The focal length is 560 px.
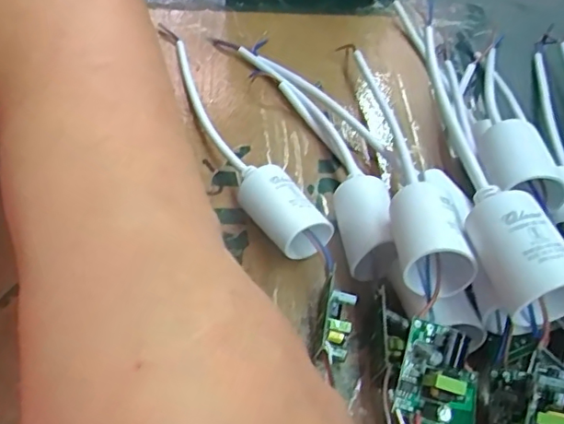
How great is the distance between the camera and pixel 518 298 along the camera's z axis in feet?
0.625

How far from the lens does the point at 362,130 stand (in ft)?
1.032

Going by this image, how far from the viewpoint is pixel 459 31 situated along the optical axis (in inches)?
15.80

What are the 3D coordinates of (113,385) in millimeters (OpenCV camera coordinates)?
(-38, 39, 127)

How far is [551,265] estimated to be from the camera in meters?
0.188

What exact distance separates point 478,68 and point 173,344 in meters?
0.309

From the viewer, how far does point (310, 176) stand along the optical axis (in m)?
0.307

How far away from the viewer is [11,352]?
238 millimetres

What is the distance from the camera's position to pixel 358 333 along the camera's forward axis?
0.823 feet

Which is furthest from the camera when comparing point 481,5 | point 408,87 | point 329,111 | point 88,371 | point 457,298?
point 481,5

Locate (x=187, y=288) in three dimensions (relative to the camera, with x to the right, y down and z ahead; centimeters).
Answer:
(-2.4, 1.9, 13.9)

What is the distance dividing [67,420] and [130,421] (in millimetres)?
14

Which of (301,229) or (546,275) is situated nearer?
(546,275)

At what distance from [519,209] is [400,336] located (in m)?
0.073

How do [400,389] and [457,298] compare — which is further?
[457,298]

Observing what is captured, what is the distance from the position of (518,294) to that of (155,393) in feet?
0.414

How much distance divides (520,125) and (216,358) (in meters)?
0.196

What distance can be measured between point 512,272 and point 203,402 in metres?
0.118

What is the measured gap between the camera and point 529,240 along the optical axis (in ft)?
0.644

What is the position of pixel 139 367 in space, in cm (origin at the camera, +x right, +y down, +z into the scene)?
(-3.3, 3.6, 12.9)

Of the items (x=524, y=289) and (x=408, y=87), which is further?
(x=408, y=87)

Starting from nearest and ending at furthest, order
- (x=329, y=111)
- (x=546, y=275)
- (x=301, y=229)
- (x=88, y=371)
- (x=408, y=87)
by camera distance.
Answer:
(x=88, y=371) → (x=546, y=275) → (x=301, y=229) → (x=329, y=111) → (x=408, y=87)

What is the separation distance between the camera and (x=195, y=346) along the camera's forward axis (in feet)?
0.442
